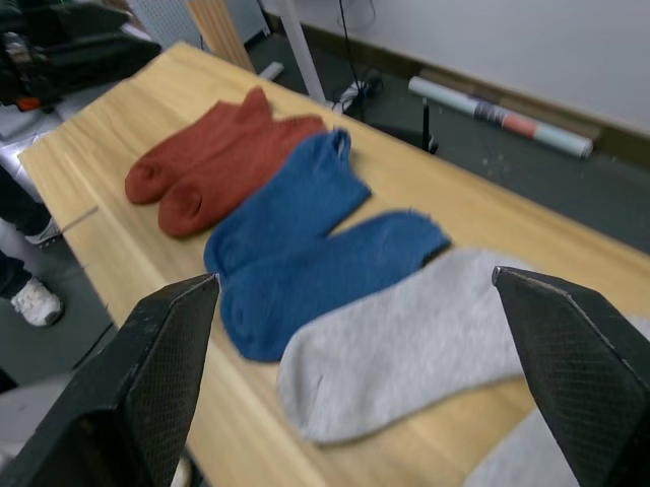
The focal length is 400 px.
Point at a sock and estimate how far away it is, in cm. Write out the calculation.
Position in the image: (278, 293)
Edge pixels: (228, 335), (415, 213)
Span in pixels = sqrt((415 - 228)^2 + (335 - 213)^2) = 223 px
Actual span: about 16.8 cm
Distance from the camera = focal length * actual span / span in pixels = 400 * 16.8 / 223 = 30.1 cm
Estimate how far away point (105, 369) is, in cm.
6.1
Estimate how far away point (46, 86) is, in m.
0.238
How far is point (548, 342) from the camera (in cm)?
8.0
